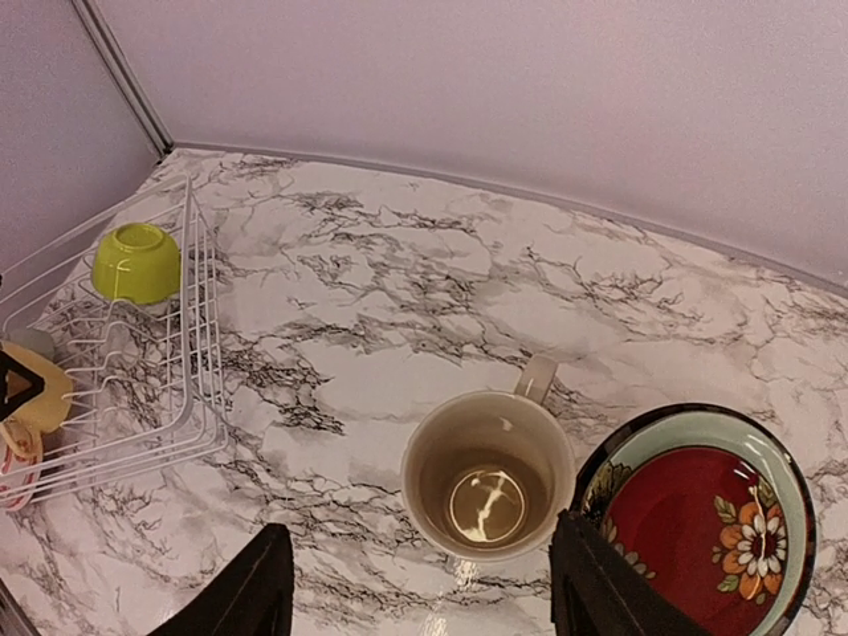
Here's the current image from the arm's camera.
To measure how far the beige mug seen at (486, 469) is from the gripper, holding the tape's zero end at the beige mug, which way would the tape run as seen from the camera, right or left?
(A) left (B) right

(A) left

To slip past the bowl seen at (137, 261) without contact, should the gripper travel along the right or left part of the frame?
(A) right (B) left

(A) right

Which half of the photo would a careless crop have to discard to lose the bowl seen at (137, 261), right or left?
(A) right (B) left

(B) left

